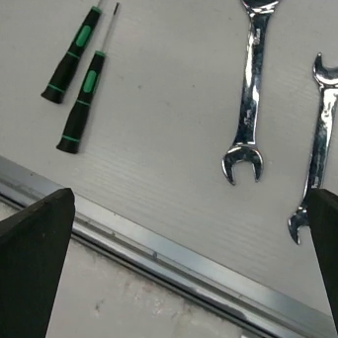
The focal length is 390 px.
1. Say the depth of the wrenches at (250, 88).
32.8 centimeters
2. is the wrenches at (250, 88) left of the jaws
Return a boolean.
False
